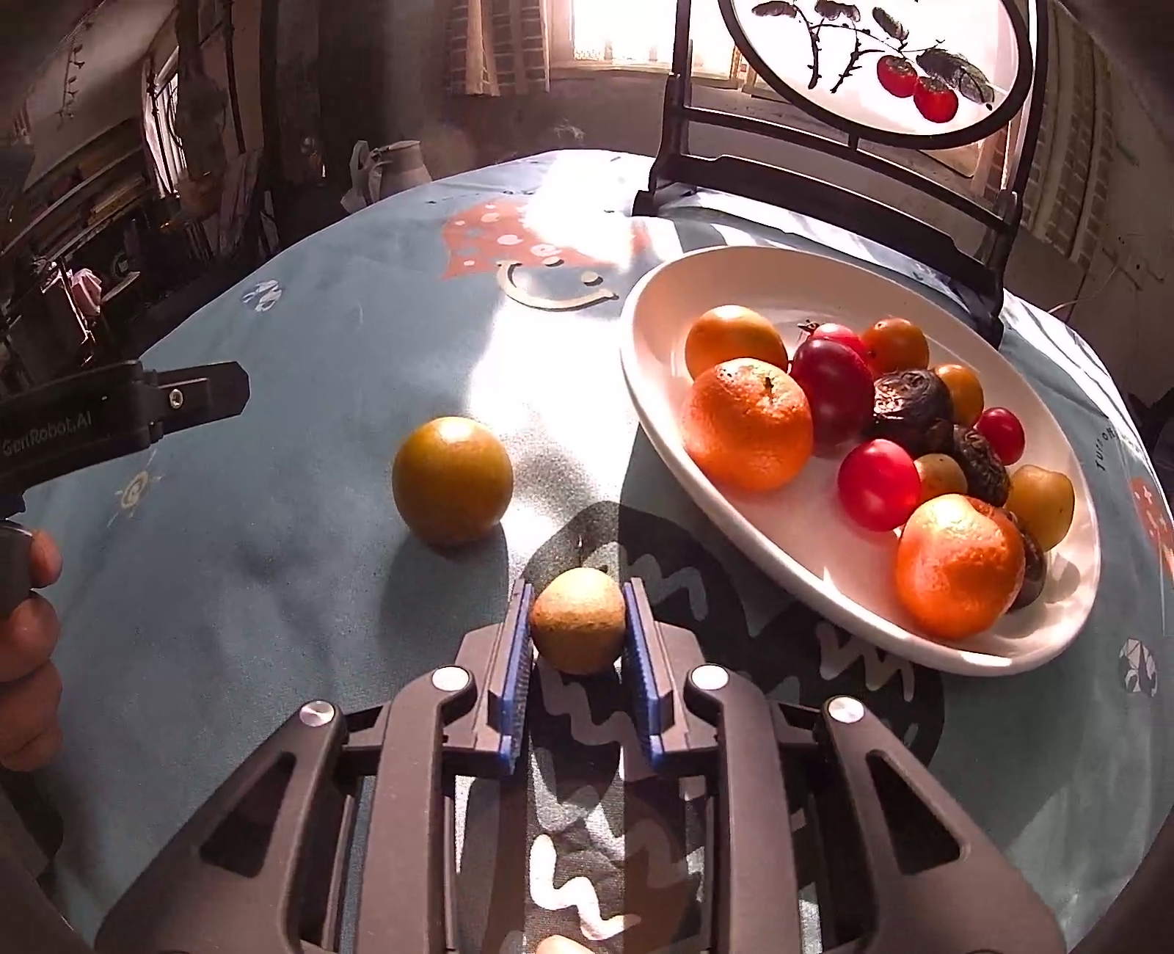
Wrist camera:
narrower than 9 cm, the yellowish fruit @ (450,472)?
yes
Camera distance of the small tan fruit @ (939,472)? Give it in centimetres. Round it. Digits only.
12
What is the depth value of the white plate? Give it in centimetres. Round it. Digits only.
14
